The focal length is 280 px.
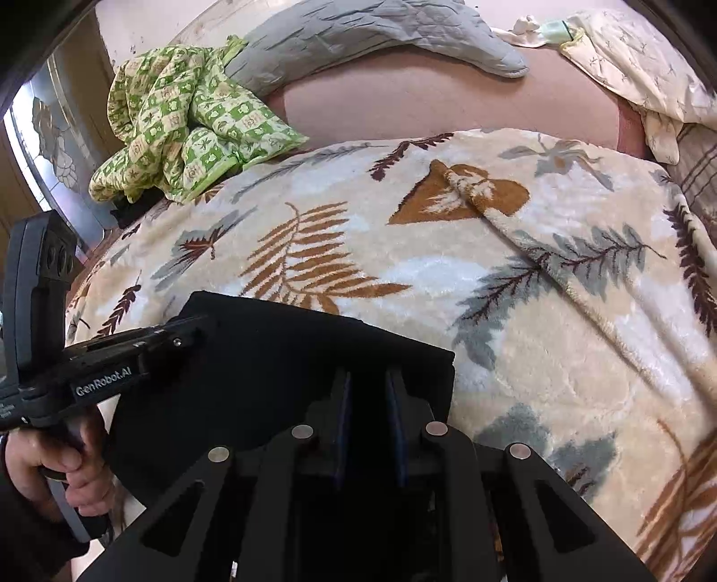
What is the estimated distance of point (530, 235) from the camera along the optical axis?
0.20m

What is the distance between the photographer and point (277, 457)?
64 mm

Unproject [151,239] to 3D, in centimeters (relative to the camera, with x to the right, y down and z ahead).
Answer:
(-37.2, -11.6, 36.4)

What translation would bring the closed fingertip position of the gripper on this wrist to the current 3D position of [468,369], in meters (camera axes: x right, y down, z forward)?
(0.057, -0.001, 0.016)

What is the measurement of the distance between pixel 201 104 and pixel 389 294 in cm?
59.1

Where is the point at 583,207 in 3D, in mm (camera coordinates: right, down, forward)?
(213, -96, 192)

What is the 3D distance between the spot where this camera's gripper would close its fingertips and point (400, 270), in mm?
101

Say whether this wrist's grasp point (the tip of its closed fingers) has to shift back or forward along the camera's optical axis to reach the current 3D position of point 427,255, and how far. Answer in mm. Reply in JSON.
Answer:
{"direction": "forward", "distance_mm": 79}

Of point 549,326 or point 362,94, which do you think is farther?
point 362,94

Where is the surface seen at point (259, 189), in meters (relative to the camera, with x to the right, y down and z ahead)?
(-0.161, -0.179, 0.372)

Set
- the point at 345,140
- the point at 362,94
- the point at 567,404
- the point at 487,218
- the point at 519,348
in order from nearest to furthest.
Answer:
the point at 567,404
the point at 519,348
the point at 487,218
the point at 362,94
the point at 345,140

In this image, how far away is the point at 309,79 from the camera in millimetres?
402

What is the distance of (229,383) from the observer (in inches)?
5.94

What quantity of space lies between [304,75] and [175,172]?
349 mm

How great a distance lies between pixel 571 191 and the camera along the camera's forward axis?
0.21m

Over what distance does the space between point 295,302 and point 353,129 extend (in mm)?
411

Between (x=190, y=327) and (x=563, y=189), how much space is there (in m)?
0.36

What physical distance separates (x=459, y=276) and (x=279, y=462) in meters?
0.17

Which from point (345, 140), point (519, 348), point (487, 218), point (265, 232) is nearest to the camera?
point (519, 348)

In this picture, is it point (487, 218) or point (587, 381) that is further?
point (487, 218)

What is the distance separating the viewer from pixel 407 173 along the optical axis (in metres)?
0.30

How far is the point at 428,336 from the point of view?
0.540ft

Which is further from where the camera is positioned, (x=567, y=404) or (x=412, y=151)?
(x=412, y=151)

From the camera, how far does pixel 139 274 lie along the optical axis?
1.055ft

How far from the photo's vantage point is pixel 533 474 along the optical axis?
0.177ft

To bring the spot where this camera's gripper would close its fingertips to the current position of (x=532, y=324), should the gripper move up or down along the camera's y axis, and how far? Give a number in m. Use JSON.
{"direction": "up", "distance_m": 0.025}

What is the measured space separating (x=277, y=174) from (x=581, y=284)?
17.08 inches
